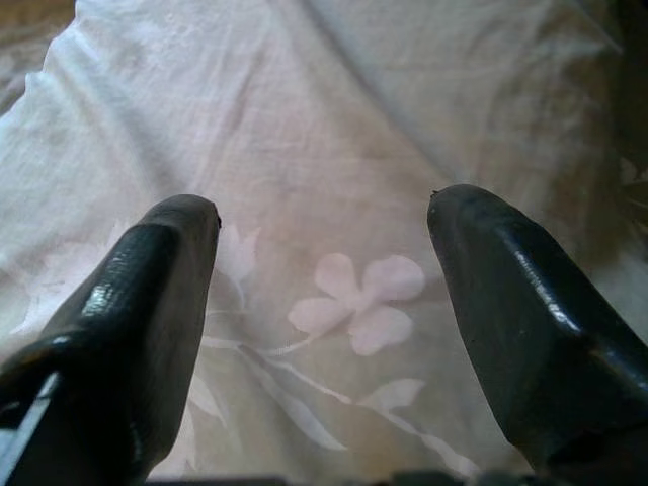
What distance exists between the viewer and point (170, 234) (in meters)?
0.070

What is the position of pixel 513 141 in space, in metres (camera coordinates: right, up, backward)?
(0.073, 0.038, -0.154)

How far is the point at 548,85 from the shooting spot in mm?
162

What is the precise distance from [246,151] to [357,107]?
2.04 inches

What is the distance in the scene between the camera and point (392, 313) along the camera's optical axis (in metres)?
0.136

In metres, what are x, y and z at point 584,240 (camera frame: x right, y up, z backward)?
(0.096, 0.000, -0.148)

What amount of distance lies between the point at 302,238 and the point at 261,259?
0.018m

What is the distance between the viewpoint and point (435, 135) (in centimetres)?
15.8

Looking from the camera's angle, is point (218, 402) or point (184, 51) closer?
point (218, 402)

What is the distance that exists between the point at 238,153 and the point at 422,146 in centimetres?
7.9

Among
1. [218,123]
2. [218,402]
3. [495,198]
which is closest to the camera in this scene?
[495,198]

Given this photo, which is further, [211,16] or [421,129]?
[211,16]

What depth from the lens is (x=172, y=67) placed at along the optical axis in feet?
0.700

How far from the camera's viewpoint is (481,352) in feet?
0.263

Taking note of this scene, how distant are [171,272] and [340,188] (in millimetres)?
103

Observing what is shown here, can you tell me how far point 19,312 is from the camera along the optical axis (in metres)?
0.174

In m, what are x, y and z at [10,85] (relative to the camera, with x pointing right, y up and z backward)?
(-0.318, 0.158, -0.412)

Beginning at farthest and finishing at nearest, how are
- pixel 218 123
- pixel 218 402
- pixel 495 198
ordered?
pixel 218 123 > pixel 218 402 > pixel 495 198

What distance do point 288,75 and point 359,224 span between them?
0.084 meters

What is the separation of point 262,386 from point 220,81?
0.472 ft

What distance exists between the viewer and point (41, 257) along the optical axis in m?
0.185

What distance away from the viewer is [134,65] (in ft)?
0.733
